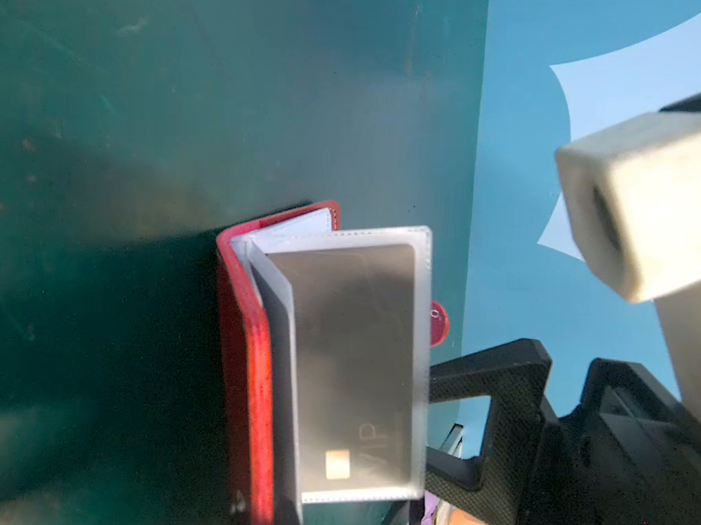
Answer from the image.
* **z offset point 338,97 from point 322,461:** 5.0 centimeters
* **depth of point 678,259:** 10.1 centimeters
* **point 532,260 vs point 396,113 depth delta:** 34.6 centimeters
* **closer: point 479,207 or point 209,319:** point 209,319
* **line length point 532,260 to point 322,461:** 53.2 centimeters
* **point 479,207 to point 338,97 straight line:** 45.7 centimeters
